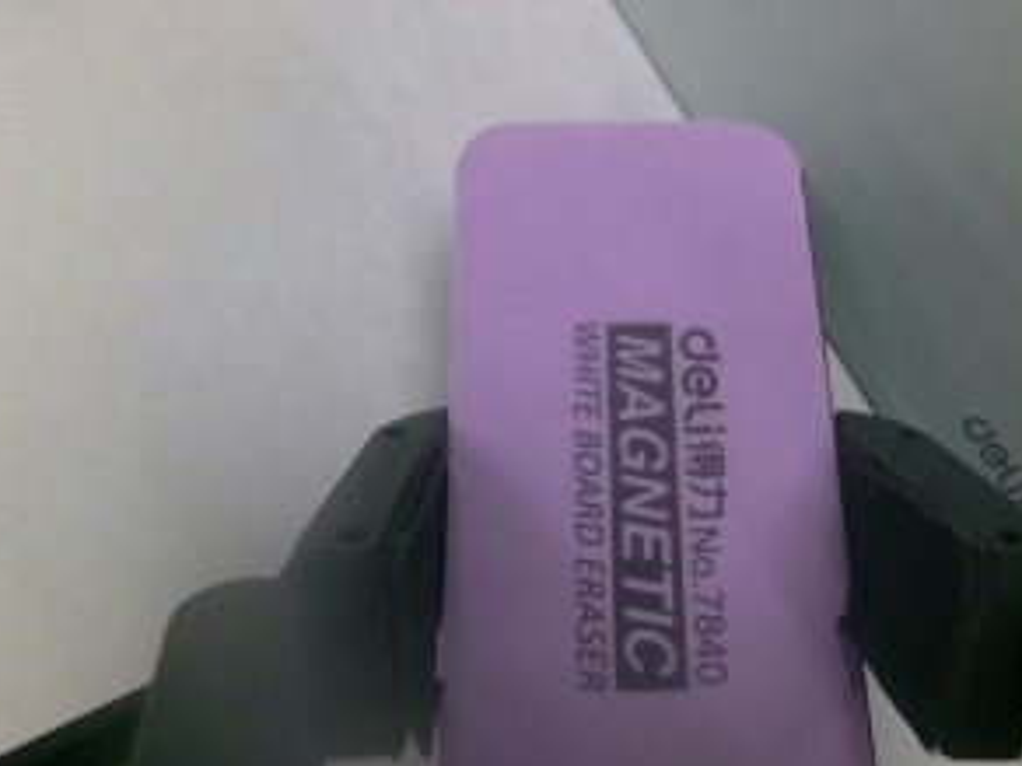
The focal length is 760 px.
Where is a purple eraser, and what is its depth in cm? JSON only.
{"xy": [652, 715], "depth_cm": 7.4}
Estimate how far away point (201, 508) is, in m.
0.12
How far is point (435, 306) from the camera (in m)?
0.13
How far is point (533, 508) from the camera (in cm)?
8.0
